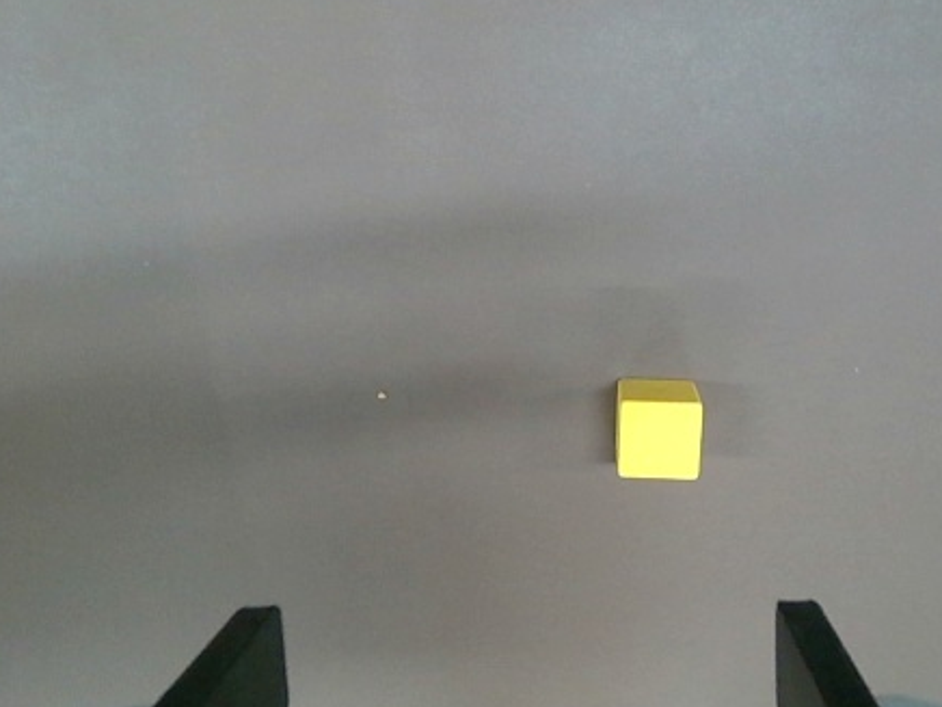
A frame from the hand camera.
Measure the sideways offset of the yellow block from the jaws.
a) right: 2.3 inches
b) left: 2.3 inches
a
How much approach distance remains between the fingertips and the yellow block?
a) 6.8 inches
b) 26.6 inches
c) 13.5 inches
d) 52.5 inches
c
